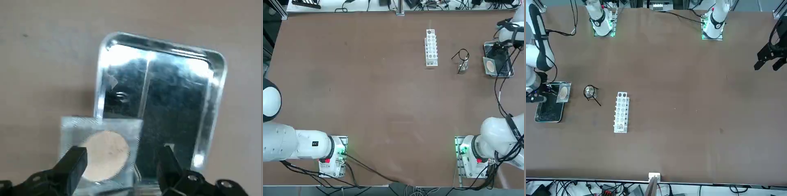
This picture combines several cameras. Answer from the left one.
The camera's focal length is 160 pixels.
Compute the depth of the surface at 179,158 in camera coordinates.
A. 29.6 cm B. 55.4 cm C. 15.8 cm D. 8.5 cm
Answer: A.
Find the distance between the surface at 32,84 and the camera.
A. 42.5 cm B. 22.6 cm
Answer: B.
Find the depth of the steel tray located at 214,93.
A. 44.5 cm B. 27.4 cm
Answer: B.
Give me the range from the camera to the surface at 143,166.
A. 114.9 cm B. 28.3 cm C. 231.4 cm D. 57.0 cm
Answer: B.
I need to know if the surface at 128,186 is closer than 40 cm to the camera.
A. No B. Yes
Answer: B.
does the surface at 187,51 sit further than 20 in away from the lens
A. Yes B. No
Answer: B.
